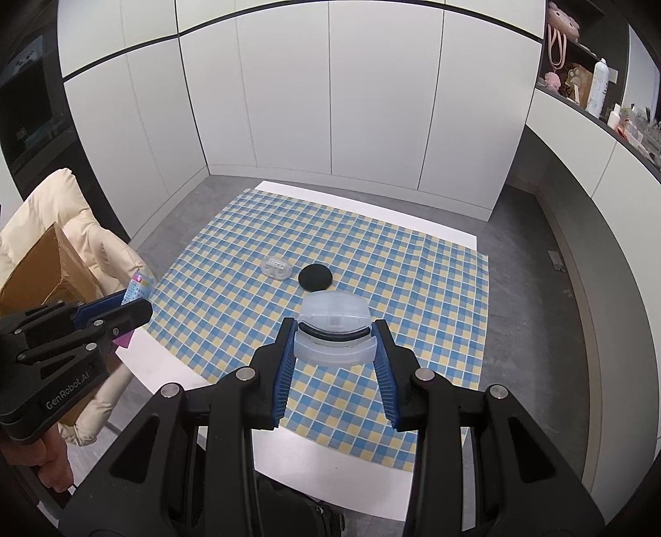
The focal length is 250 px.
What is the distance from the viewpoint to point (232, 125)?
1.251 m

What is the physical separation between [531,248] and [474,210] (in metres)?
0.407

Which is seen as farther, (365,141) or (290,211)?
(365,141)

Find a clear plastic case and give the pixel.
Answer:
(334,326)

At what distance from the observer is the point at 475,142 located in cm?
94.2

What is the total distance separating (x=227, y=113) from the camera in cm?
119.5

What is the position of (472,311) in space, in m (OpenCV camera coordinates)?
(0.241, 0.086, 0.380)

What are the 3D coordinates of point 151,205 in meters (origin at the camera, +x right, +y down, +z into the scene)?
(-1.033, -0.317, 1.173)

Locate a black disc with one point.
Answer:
[315, 277]

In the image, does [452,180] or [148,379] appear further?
[452,180]

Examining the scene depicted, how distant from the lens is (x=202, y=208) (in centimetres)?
132.9

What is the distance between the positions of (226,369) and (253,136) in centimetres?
132.7

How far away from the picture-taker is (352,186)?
1.361 meters

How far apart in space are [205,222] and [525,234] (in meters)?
1.814

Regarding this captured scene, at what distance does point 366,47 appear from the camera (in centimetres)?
77.8

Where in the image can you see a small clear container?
[278, 267]

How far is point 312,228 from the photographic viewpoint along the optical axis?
1.682 ft

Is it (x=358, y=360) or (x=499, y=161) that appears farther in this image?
(x=499, y=161)

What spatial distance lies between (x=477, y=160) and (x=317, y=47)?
902mm

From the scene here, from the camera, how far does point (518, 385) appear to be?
66.0 cm
